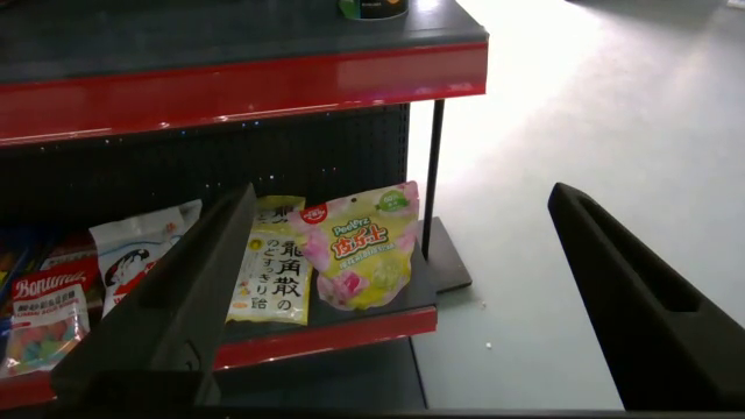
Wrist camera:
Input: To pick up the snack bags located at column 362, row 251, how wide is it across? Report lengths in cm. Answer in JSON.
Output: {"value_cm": 15.5}
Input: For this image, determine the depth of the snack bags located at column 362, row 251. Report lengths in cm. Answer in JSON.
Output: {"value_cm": 54.3}
